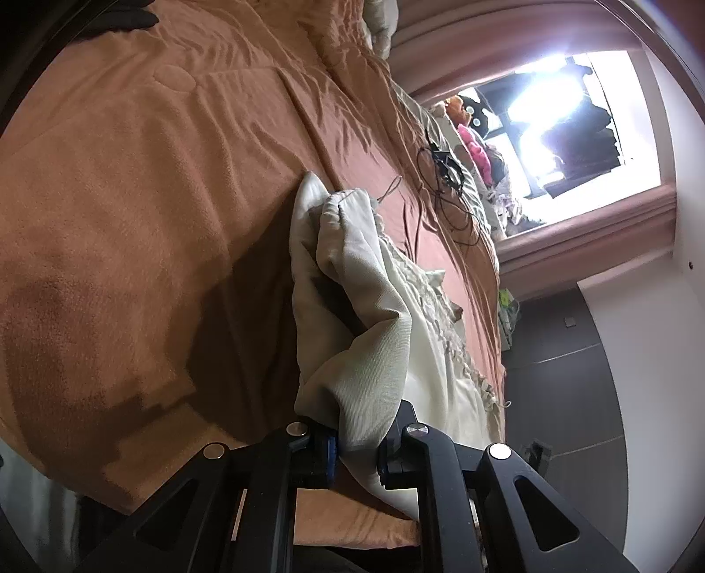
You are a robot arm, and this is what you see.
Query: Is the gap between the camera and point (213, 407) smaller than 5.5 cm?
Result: Nope.
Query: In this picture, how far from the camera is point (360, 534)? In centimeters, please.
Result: 18.2 cm.
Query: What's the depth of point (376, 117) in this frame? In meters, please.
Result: 0.590 m.
